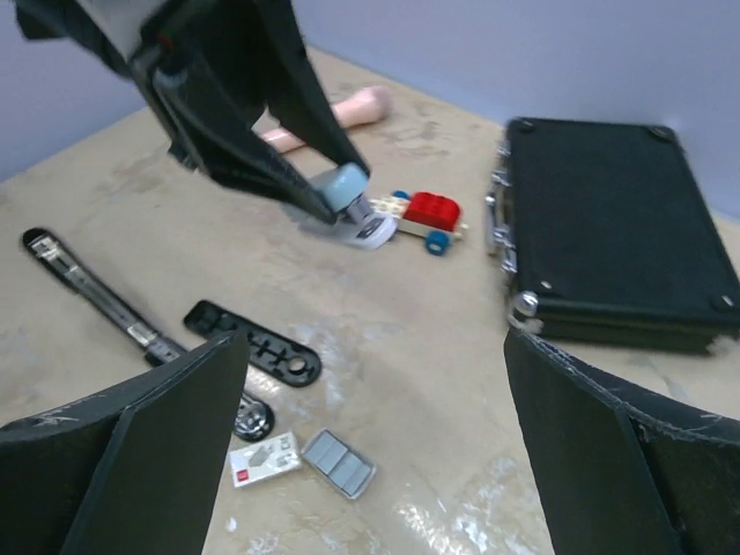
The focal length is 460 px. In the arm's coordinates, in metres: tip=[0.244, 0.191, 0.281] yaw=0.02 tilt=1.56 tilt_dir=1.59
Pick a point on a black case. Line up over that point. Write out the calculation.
Black case: pixel (605, 239)
Spot straight below the gripper: (391, 521)
Gap right in the image ≈ 0.216 m
Gap up in the image ≈ 0.234 m
Image right, in the arm's axes = (cos(yaw), sin(yaw)) = (cos(0.02), sin(0.02)) = (1.000, 0.020)
Image up, in the arm's axes = (-sin(yaw), cos(yaw)) = (-0.020, 1.000)
Move = gap right × image right + gap up × image up = 0.216 × (1.000, 0.020) + 0.234 × (-0.020, 1.000) = (0.211, 0.238) m
Target = tip + move = (0.244, 0.191) + (0.211, 0.238) = (0.455, 0.429) m
Length of the move = √(0.211² + 0.238²) = 0.318 m
Lined up before the move (within 0.02 m)? 0.318 ≥ 0.02, so no
